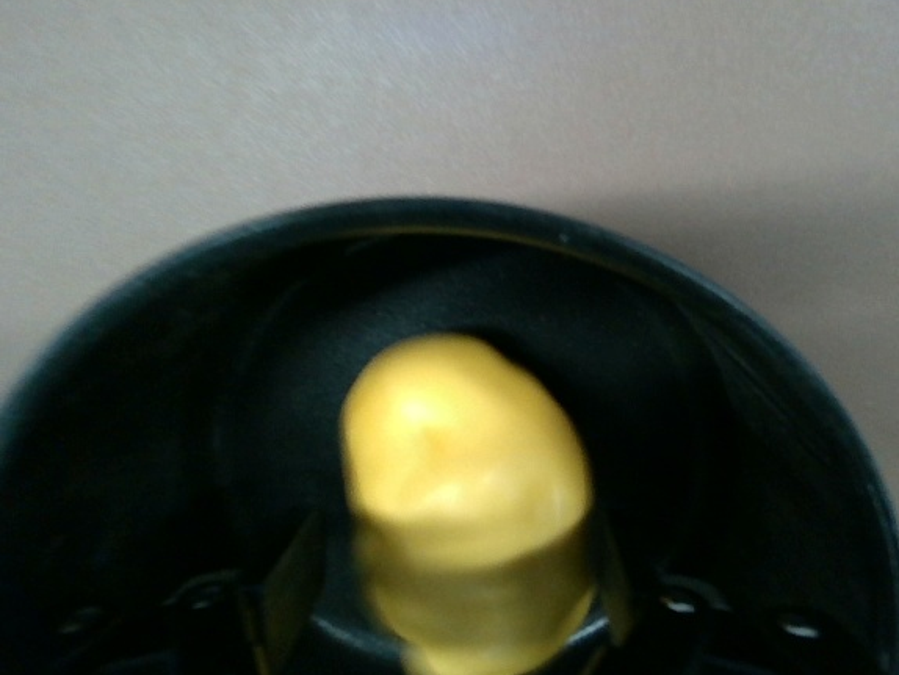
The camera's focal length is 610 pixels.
### Q: in the gripper's own frame, how should the end effector translate to align with the potato @ column 467, row 481 (inches)?
Right 0.1 inches, then up 1.0 inches

### Compute the depth of the potato @ column 467, row 481 in camera coordinates. [inches]
5.3 inches

